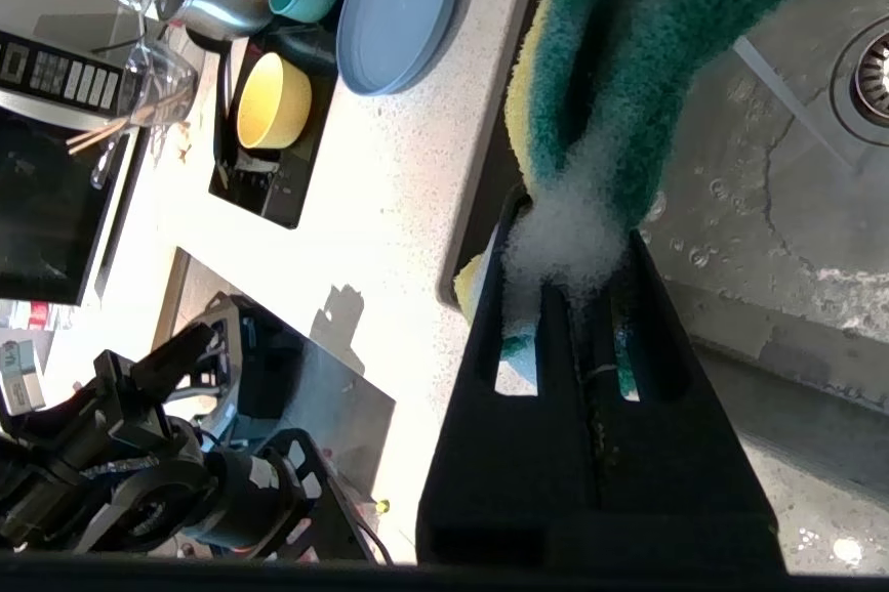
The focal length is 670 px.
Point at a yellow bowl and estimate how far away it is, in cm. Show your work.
Pixel: (276, 91)
Endpoints: (266, 147), (284, 59)
Size in pixels = √((284 - 266)² + (147 - 59)²) = 90 px
Real size ≈ 10.8 cm
Distance = focal length · real size / size in pixels = 670 · 10.8 / 90 = 80.4 cm
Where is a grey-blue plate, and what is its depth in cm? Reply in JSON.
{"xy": [399, 4], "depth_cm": 72.6}
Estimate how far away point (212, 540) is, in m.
0.632
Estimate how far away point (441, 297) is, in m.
0.587
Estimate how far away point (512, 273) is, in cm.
11.0
